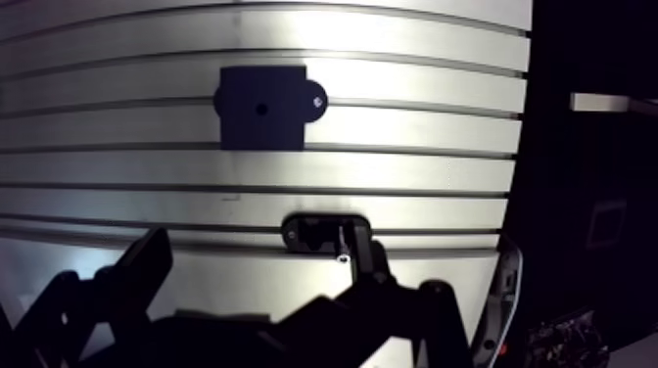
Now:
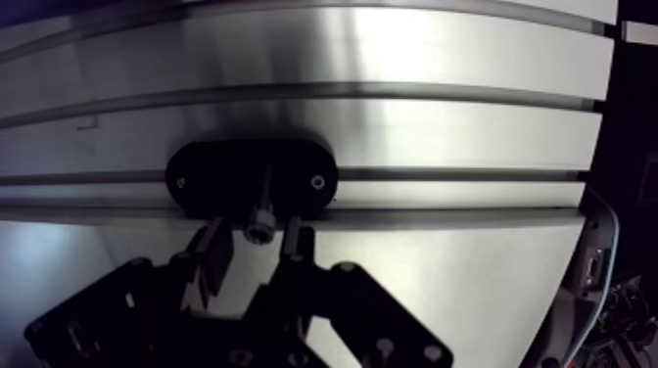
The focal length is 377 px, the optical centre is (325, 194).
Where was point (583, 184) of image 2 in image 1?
[498, 235]
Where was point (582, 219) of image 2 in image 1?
[497, 253]
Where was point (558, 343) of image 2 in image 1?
[492, 330]
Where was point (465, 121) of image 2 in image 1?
[434, 206]
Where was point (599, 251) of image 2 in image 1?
[511, 271]
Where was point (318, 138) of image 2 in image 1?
[363, 215]
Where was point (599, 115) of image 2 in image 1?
[506, 200]
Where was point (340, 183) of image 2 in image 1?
[372, 236]
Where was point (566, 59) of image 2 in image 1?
[487, 173]
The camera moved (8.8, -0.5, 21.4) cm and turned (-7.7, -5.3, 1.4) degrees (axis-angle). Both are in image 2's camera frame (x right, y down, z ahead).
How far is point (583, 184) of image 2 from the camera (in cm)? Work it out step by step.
In image 1: (498, 235)
Lens distortion: too large to triangulate
Depth by eye ≈ 21.5 cm
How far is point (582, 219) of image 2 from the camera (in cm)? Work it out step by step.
In image 1: (497, 253)
Lens distortion: too large to triangulate
Depth by eye ≈ 21.6 cm
